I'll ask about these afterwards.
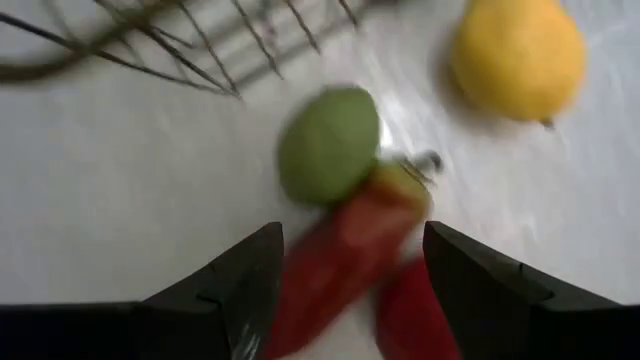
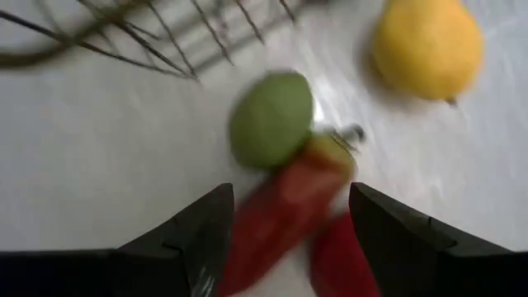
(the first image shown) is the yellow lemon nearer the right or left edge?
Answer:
Right.
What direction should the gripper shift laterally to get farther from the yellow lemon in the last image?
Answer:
Left.
